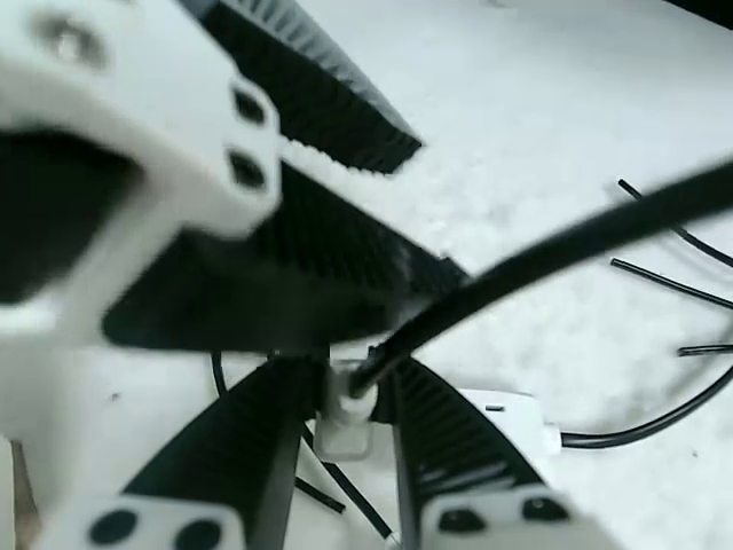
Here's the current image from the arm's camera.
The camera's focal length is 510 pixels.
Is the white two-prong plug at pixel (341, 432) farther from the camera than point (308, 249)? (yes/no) Yes.
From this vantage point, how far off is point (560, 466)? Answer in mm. Close to 198 mm.
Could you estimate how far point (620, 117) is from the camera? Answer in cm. 31.9 cm.
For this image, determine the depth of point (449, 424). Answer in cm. The depth is 9.9 cm.
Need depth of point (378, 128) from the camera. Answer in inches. The camera is 4.2 in from point (378, 128).
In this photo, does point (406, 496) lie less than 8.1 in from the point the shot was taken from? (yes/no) Yes.
